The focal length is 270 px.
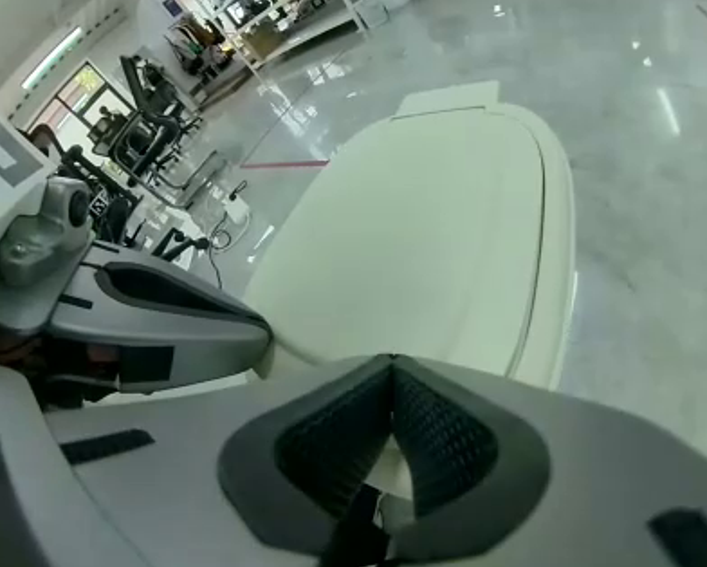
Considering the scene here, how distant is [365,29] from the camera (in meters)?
1.746

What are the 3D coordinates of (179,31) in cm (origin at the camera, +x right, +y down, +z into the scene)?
(-390.7, -490.5, 377.1)

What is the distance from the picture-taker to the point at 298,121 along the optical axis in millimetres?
1382

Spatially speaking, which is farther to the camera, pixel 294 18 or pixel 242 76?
pixel 242 76

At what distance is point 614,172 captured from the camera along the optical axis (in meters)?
0.406

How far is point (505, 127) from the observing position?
0.505 feet

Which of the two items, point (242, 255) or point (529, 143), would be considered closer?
point (529, 143)

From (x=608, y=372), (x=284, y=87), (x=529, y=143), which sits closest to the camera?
(x=529, y=143)

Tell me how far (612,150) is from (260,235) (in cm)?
115.5

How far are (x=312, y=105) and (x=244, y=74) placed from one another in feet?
10.611

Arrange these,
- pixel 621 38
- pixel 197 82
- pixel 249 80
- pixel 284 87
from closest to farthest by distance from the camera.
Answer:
pixel 621 38 < pixel 284 87 < pixel 249 80 < pixel 197 82

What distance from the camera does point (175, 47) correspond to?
398.6cm

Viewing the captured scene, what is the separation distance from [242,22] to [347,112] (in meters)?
3.002

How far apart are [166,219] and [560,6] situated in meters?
2.836

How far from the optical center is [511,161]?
0.143 m

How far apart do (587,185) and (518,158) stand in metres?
0.517

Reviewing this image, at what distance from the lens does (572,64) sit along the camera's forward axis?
21.29 inches

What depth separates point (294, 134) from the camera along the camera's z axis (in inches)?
51.98

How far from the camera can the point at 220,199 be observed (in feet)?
4.680

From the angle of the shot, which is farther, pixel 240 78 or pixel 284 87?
pixel 240 78

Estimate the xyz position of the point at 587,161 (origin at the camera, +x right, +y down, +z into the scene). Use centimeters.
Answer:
(54.0, -26.3, 45.0)

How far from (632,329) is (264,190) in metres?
1.336

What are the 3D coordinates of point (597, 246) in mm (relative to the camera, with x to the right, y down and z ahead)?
(466, -51, 400)
